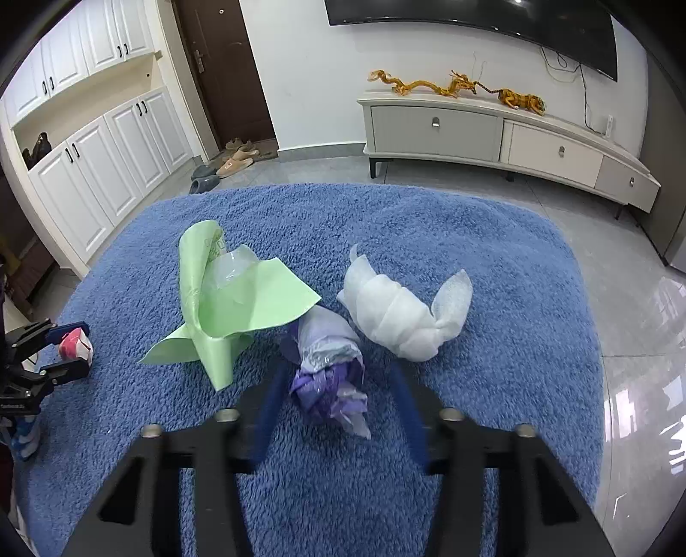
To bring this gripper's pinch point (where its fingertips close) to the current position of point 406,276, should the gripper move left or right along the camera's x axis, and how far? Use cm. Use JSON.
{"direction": "right", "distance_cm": 4.0}

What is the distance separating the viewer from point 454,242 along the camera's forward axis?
167 mm

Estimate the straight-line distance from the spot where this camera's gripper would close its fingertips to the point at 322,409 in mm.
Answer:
36

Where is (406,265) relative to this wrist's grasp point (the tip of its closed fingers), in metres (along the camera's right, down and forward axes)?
(0.041, -0.057, 0.031)

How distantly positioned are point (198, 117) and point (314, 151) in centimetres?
140.6

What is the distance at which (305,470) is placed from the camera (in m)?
0.099

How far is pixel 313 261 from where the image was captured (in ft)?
0.581

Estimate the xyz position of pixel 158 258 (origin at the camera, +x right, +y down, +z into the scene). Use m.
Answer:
(-0.188, -0.042, 0.227)

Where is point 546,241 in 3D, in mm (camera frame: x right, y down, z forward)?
(161, -45, 154)

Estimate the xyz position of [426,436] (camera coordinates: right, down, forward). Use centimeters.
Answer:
(2.6, 4.1, 6.8)

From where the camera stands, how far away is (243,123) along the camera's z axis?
1843 mm

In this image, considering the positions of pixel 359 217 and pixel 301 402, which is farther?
pixel 359 217

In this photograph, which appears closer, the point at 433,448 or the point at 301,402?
the point at 433,448

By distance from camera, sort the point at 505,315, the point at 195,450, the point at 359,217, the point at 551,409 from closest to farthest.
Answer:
1. the point at 195,450
2. the point at 551,409
3. the point at 505,315
4. the point at 359,217

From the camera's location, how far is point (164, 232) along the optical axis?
10.23 inches

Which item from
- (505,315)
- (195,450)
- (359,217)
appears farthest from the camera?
(359,217)

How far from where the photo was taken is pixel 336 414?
95 millimetres

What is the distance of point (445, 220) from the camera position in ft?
0.595

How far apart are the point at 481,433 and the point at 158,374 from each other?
7.15 inches

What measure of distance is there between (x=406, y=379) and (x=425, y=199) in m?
0.158

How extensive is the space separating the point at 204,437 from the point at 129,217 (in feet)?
7.266

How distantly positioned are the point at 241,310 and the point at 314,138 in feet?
5.119

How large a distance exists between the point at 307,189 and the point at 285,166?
4.766 ft

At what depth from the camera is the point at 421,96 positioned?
86.3 cm

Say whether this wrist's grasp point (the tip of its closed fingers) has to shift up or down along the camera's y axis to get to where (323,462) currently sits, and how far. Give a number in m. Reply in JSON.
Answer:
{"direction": "down", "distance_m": 0.036}

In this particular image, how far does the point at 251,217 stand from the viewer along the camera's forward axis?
0.750 ft

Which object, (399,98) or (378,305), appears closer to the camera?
(378,305)
